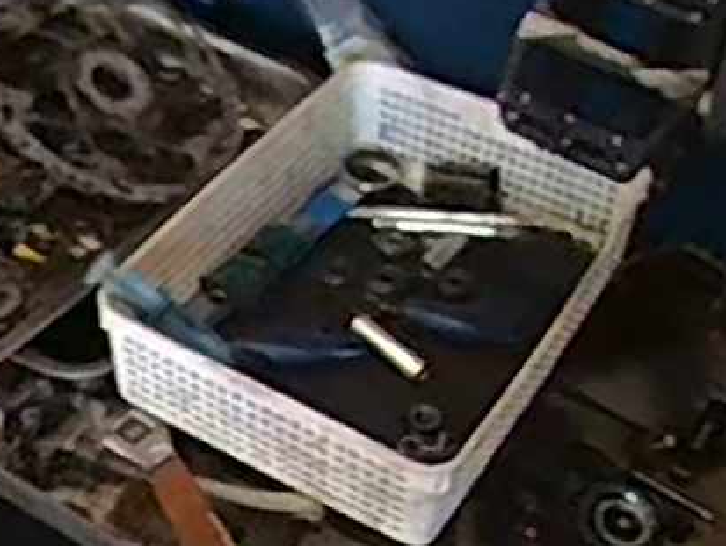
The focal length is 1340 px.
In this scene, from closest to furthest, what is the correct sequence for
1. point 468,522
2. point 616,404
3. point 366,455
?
point 366,455, point 468,522, point 616,404

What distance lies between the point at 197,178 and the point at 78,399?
7.05 inches

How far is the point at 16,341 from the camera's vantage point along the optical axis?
794 millimetres

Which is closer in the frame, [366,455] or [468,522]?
[366,455]

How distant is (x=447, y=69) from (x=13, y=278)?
0.347 meters

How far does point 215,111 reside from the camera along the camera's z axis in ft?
3.323

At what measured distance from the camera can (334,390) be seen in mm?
837

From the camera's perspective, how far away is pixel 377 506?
29.78 inches

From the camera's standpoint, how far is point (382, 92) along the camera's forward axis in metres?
0.992

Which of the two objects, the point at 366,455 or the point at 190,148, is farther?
the point at 190,148

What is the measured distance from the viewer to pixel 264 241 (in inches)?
36.39

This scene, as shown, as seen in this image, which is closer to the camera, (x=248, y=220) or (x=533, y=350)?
(x=533, y=350)

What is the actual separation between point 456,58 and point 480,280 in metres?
0.174

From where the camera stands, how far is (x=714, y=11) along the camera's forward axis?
2.100 feet

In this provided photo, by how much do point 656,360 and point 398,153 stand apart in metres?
0.250

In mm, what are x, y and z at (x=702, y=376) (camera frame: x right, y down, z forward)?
(233, 71, 915)

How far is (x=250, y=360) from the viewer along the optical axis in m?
0.851

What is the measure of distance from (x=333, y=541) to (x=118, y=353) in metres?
0.176

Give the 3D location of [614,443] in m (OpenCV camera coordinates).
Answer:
(0.166, 0.113, 0.882)

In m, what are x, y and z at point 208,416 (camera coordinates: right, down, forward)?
(-0.091, 0.085, 0.792)

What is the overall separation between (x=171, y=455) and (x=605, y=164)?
0.331 m

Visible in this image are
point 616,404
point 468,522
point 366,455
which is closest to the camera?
point 366,455

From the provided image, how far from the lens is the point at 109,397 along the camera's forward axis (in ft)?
2.811
